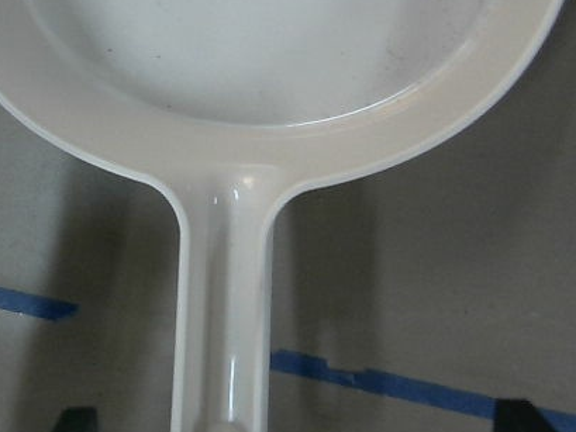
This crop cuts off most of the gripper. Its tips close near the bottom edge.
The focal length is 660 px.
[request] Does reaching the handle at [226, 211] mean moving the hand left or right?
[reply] left
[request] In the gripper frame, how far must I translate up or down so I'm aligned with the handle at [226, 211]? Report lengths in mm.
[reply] up: 42
